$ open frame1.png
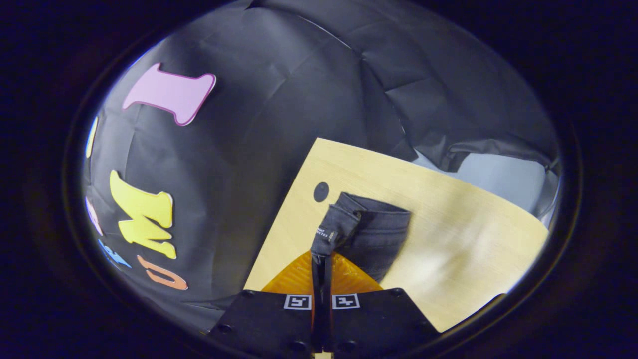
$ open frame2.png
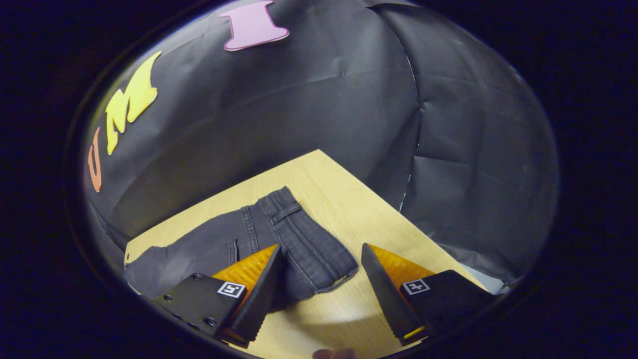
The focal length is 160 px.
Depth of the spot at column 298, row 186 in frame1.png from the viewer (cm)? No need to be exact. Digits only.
51
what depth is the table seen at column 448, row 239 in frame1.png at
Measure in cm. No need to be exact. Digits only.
17
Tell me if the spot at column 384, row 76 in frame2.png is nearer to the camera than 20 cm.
No.
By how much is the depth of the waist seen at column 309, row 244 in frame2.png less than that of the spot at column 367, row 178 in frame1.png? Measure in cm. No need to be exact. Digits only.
17
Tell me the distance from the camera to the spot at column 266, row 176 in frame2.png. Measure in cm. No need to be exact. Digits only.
36
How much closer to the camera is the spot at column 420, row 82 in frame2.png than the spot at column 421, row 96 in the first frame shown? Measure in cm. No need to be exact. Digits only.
13
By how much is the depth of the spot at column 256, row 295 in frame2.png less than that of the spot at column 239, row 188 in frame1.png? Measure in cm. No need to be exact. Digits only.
37
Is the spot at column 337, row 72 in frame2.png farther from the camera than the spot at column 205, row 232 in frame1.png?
No.
